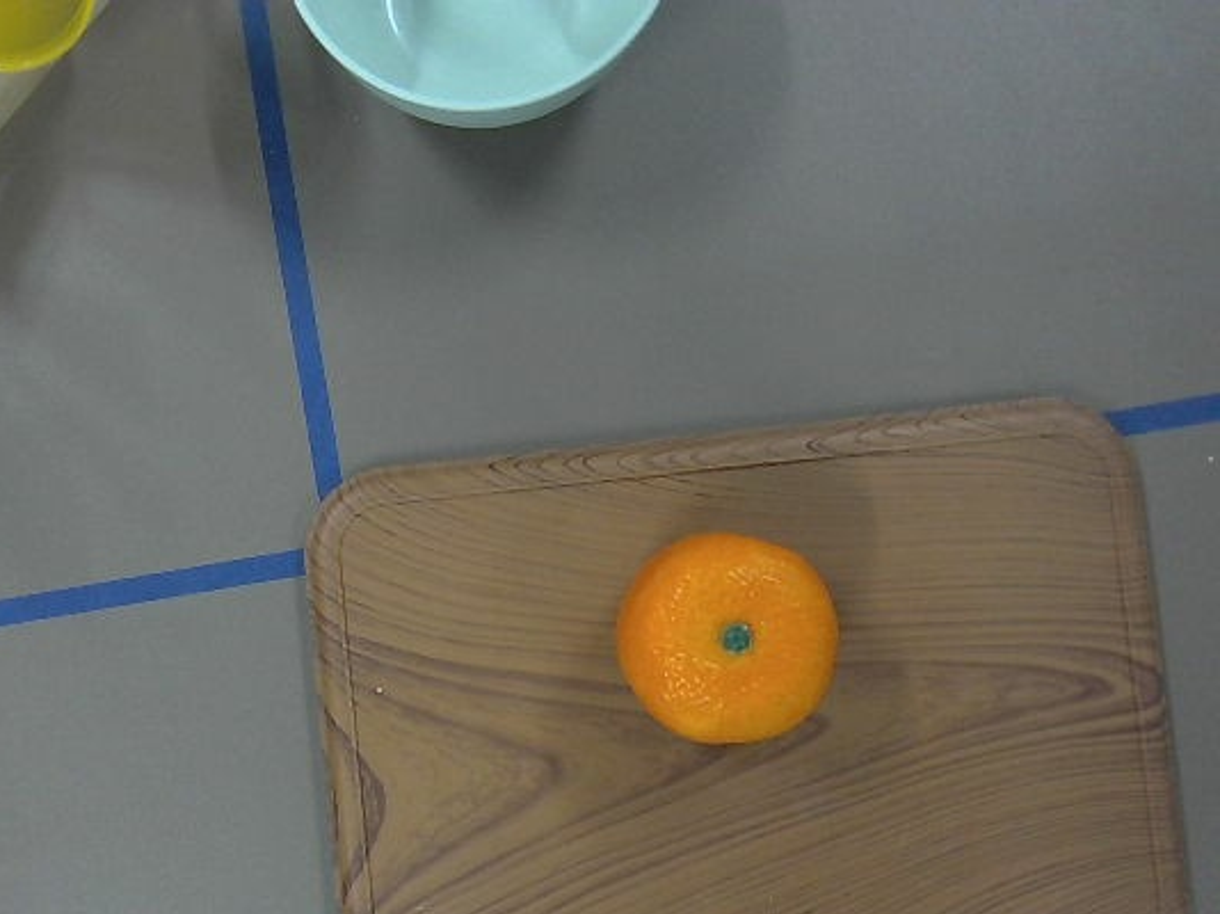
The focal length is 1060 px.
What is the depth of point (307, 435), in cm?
39.7
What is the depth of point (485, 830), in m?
0.38
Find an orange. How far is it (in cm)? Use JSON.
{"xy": [725, 627], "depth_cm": 32.9}
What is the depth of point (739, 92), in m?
0.40
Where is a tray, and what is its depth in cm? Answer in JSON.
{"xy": [567, 878], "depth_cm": 37.1}
